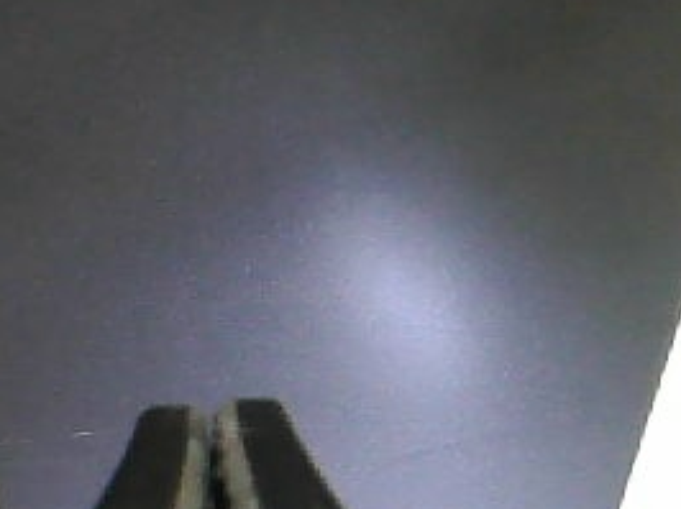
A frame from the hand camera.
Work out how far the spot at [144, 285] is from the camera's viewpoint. Its depth is about 59.7cm.
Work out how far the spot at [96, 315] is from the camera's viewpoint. Its depth is about 61.1cm.
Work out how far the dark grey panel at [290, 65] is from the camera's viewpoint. Its depth is about 53.4cm.
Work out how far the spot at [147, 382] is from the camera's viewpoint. Its depth is about 67.7cm.
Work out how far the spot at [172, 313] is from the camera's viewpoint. Its depth is about 61.3cm.
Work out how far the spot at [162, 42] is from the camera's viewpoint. Its depth is about 49.6cm.
